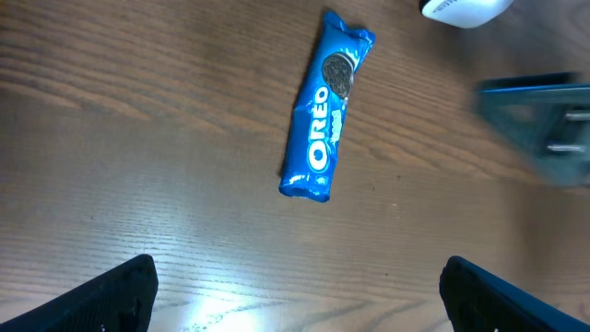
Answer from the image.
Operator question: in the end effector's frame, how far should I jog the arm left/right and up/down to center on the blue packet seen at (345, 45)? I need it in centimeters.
right by 4.9 centimeters, up by 4.9 centimeters
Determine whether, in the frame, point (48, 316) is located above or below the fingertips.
below
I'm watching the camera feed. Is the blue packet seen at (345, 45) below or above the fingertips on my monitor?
above
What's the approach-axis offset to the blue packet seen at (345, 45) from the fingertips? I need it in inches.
10.4 inches
